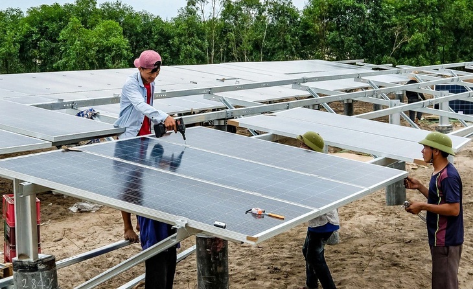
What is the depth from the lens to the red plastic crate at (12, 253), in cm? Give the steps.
Edges: (3, 250), (40, 252)
Actual size parallel to the image plane: about 38.9 cm
Size in pixels = sqrt((40 - 3)^2 + (252 - 250)^2) = 37 px
Focal length: about 640 px
Depth = focal length * actual size / size in pixels = 640 * 38.9 / 37 = 672.9 cm
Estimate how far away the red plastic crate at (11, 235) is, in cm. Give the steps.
Edges: (4, 234), (40, 233)
Actual size parallel to the image plane: about 36.0 cm
Size in pixels = sqrt((40 - 4)^2 + (234 - 233)^2) = 36 px
Depth = focal length * actual size / size in pixels = 640 * 36.0 / 36 = 640.0 cm
